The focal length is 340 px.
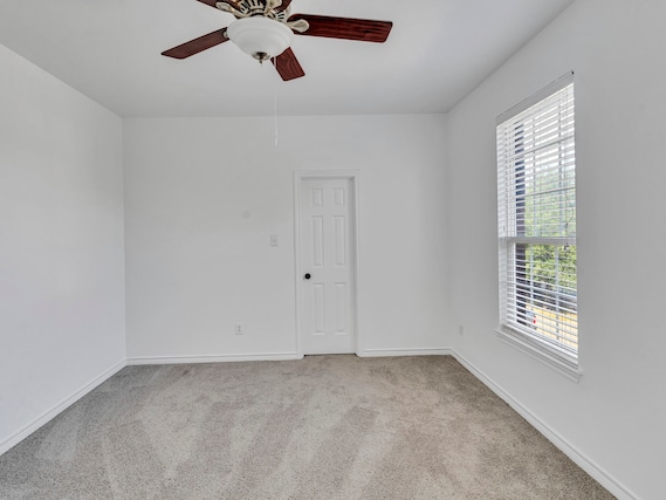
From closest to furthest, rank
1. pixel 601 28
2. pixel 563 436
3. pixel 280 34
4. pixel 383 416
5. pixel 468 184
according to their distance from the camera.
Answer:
pixel 280 34 < pixel 601 28 < pixel 563 436 < pixel 383 416 < pixel 468 184

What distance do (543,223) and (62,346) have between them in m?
3.64

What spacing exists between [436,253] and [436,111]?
1.49 metres

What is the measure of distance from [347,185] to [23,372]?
310cm

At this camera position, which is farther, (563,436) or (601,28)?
(563,436)

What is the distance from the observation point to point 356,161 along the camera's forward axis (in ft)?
11.8

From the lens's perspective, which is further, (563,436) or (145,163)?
(145,163)

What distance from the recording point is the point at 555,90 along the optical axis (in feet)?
6.69

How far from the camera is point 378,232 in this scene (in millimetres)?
3622

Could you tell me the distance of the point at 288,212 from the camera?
3.55m

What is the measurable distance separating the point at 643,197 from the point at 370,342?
2.62m

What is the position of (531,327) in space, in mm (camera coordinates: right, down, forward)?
(1394, 542, 2402)

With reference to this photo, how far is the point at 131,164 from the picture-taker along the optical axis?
343 centimetres

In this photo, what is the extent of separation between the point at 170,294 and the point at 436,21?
3.28 metres

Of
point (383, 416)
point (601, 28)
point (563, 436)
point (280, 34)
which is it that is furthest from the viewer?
point (383, 416)

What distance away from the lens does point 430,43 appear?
7.31 ft

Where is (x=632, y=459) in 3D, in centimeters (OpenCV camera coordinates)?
(139, 98, 161)

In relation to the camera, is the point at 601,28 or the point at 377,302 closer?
the point at 601,28

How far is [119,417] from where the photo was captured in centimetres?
243

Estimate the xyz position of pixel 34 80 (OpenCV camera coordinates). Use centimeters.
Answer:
(-214, -122, 234)

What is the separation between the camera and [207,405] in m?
2.60

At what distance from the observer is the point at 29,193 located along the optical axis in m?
2.28

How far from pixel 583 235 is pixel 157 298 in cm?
361
